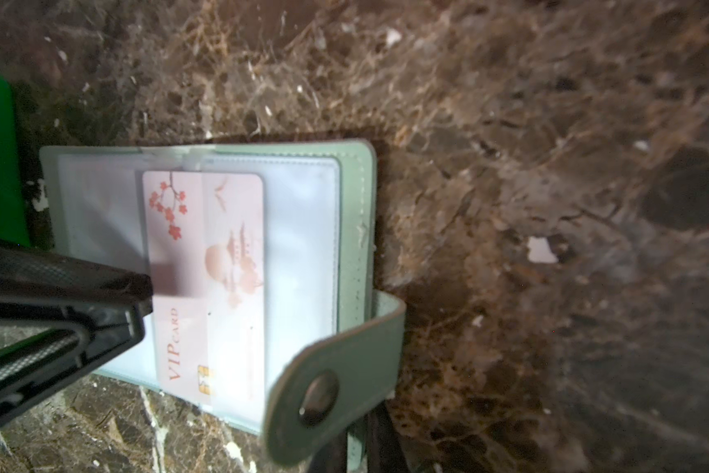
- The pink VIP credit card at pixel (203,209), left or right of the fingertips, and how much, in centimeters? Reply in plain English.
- Centering the tool tip on the pink VIP credit card at pixel (203,209) calls for a sideways translation of 5.2 cm left.
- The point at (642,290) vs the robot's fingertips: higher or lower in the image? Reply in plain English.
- In the image, the point at (642,290) appears higher than the robot's fingertips.
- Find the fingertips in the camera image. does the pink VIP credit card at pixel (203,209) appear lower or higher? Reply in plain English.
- The pink VIP credit card at pixel (203,209) is higher in the camera image.
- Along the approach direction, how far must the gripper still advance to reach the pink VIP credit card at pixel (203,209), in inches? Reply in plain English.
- The gripper's remaining advance to be level with the pink VIP credit card at pixel (203,209) is 1.3 in.
